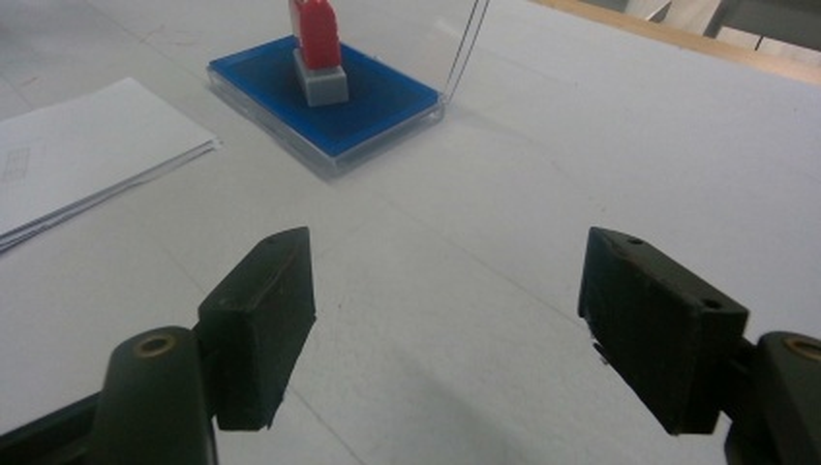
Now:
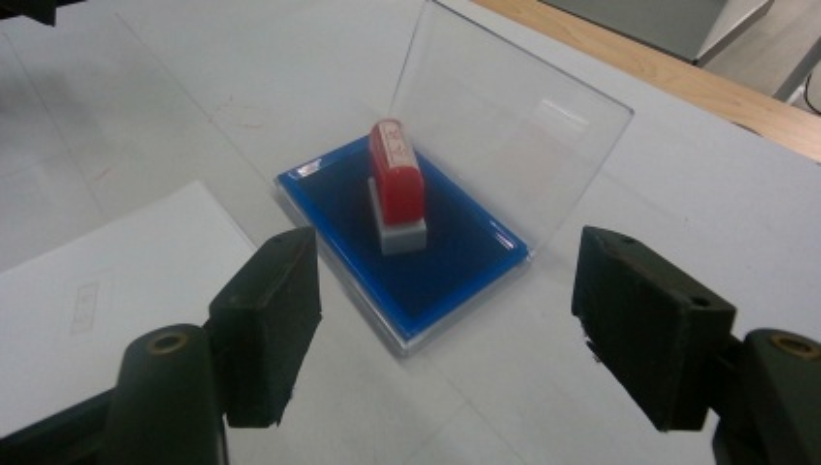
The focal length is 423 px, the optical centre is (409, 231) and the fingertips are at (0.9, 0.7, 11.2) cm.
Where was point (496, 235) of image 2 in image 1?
[409, 87]
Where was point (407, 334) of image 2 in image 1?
[334, 151]
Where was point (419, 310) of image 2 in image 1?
[344, 137]
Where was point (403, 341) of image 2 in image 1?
[331, 157]
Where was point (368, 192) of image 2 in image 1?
[294, 60]
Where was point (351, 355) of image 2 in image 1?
[283, 182]
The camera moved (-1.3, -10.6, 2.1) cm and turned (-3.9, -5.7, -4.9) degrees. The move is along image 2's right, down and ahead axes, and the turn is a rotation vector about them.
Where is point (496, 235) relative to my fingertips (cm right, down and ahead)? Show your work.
In image 1: (409, 87)
Lens distortion: small
With the camera's turn undone = (409, 87) rotated by (3.9, 5.7, 4.9) degrees = (466, 55)
Parallax in y = 55 − 235 = -180 px
Pixels from centre = 55 − 231 = -176 px
Depth = (focal length × move down − pixels from centre × move ahead) / parallax = (423 × (-10.6) − (-176) × 2.1) / (-180) = (-4483.8 − (-369.6)) / (-180) = -4114.2 / (-180) = 22.9 cm
Right of the camera = (x − centre x) × depth / focal length = (496 − 409) × 22.9 / 423 = 4.7 cm
Down from the camera = (y − centre y) × depth / focal length = (235 − 231) × 22.9 / 423 = 0.2 cm
From the fingertips = (right, down, depth) − fingertips = (4.7, 0.2, 22.9) − (0.9, 0.7, 11.2) = (3.8, -0.5, 11.7) cm
Between the fingers? no
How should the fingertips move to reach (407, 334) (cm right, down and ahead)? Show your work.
In image 1: (334, 151)
Lens distortion: small
With the camera's turn undone = (334, 151) rotated by (3.9, 5.7, 4.9) degrees = (384, 118)
Parallax in y = 118 − 334 = -216 px
Pixels from centre = 118 − 231 = -113 px
Depth = (focal length × move down − pixels from centre × move ahead) / parallax = (423 × (-10.6) − (-113) × 2.1) / (-216) = (-4483.8 − (-237.3)) / (-216) = -4246.5 / (-216) = 19.7 cm
Right of the camera = (x − centre x) × depth / focal length = (407 − 409) × 19.7 / 423 = -0.1 cm
Down from the camera = (y − centre y) × depth / focal length = (334 − 231) × 19.7 / 423 = 4.8 cm
From the fingertips = (right, down, depth) − fingertips = (-0.1, 4.8, 19.7) − (0.9, 0.7, 11.2) = (-1.0, 4.1, 8.5) cm
Between the fingers? no
